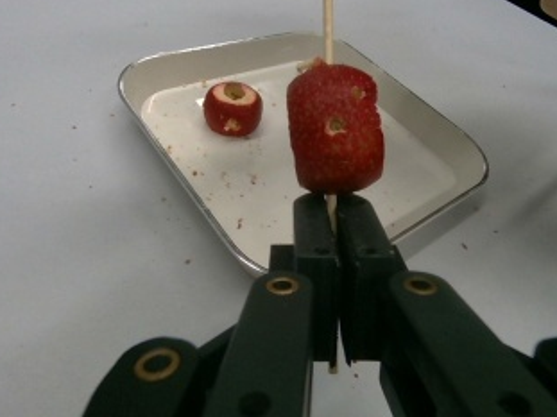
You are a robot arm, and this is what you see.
With the gripper opened to 5 cm, will the red hawthorn-like fruit at pixel x=332, y=95 fit between the fingers?
Yes.
